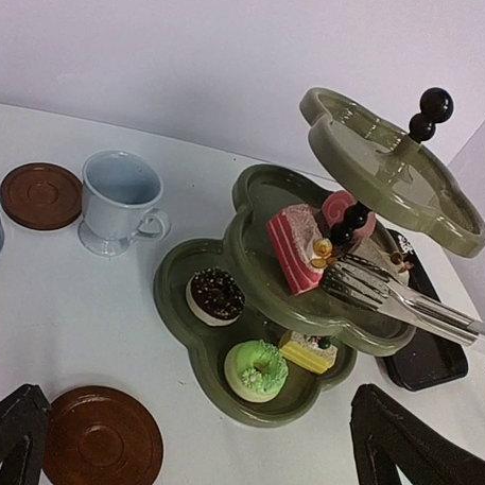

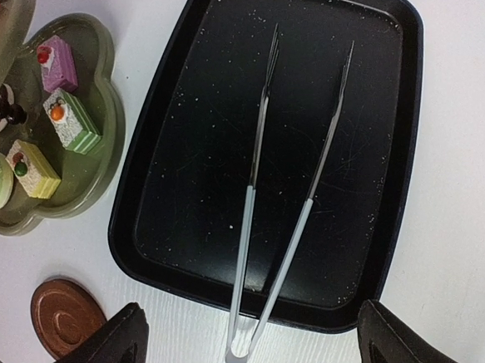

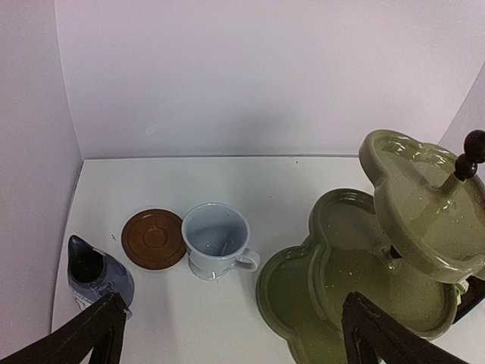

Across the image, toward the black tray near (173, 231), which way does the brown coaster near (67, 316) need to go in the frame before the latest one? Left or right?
right
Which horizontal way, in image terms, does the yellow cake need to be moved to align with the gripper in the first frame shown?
left
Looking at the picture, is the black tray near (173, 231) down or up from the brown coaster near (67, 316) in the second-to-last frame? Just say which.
up
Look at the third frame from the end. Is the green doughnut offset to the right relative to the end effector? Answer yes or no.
yes
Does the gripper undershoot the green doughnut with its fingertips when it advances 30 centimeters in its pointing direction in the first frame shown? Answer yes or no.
no
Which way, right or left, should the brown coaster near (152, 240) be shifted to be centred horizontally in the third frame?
right
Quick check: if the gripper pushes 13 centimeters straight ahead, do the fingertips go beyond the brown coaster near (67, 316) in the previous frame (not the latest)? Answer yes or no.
yes
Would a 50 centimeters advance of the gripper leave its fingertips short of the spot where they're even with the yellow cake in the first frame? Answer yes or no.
no
